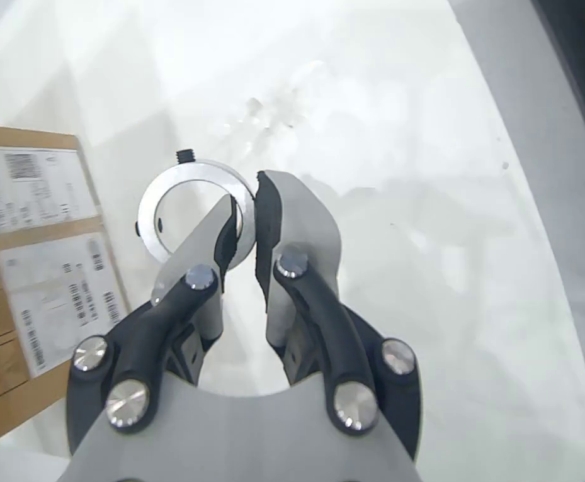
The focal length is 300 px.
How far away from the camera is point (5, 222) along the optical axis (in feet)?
0.720

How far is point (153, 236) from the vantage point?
0.112 metres

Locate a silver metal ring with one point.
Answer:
(182, 214)

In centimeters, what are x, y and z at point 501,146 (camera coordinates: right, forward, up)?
(12.1, 17.8, 5.5)

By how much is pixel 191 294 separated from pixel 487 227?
18.2cm

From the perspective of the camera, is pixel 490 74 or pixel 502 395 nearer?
pixel 502 395

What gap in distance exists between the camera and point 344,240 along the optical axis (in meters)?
0.222

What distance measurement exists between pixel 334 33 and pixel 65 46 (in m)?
0.307

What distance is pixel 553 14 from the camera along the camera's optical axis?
0.565 metres

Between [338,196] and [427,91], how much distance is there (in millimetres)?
87

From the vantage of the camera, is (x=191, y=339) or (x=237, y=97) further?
(x=237, y=97)

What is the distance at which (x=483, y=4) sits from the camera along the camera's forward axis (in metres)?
0.616

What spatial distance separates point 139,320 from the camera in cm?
7.6

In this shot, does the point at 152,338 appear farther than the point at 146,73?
No

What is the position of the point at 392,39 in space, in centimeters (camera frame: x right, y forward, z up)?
(6.5, 18.2, 12.8)

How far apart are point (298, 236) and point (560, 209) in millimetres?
798

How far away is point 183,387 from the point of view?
6.4cm

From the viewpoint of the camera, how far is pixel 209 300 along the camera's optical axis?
0.269ft
